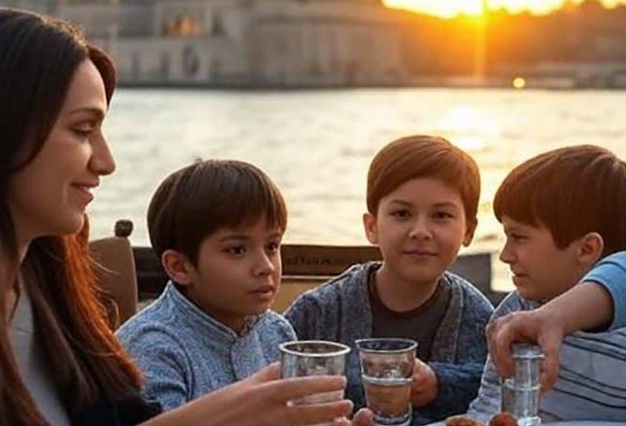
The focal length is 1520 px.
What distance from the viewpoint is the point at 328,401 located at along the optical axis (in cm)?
153

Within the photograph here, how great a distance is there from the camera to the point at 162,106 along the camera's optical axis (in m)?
70.6

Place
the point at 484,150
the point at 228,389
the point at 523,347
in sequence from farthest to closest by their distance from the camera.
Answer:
the point at 484,150, the point at 523,347, the point at 228,389

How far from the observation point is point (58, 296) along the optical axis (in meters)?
1.85

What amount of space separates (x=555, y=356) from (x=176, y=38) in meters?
79.6

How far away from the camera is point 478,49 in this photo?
71299 millimetres

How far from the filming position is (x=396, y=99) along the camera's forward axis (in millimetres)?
74530

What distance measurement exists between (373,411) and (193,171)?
0.61m

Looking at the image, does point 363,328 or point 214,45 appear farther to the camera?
point 214,45

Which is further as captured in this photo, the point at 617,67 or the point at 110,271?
the point at 617,67

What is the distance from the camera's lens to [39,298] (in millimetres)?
1805

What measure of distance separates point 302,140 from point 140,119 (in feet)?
46.1

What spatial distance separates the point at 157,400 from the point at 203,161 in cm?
45

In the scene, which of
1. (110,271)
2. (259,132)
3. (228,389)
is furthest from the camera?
(259,132)

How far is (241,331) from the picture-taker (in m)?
2.43

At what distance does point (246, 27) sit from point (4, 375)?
77912 millimetres

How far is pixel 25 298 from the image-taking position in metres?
1.80

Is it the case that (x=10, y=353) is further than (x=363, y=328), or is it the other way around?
(x=363, y=328)

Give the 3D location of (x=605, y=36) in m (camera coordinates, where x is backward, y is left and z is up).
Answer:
(-63.97, -12.39, 7.51)

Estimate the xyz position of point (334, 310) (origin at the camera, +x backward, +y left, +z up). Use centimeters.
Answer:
(-277, -4, -18)

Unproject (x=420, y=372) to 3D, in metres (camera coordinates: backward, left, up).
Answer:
(-2.23, -0.16, -0.24)

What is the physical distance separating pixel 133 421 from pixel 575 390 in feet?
2.30

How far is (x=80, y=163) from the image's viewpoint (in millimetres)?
1672
